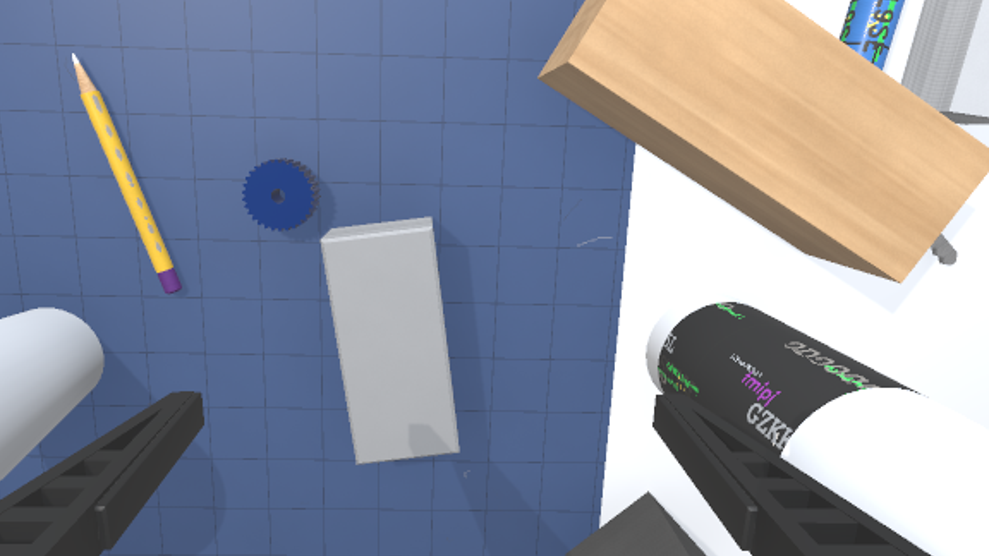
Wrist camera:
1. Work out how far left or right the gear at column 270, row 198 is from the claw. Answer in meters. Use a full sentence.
Seen from the wrist camera, the gear at column 270, row 198 is offset from the fingertips by 0.067m left.
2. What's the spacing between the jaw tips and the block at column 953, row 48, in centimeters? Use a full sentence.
From the fingertips, the distance to the block at column 953, row 48 comes to 25.4cm.
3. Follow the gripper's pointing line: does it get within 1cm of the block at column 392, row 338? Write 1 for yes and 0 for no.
0
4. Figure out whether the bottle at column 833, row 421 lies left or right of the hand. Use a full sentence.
To center on the bottle at column 833, row 421, the arm must translate right.
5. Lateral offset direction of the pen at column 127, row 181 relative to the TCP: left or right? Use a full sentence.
Horizontally, the pen at column 127, row 181 is offset from the gripper to the left.
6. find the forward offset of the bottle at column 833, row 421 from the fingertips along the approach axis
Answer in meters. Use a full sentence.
In the pointing direction, the distance still to close between the jaws and the bottle at column 833, row 421 is 0.021m.
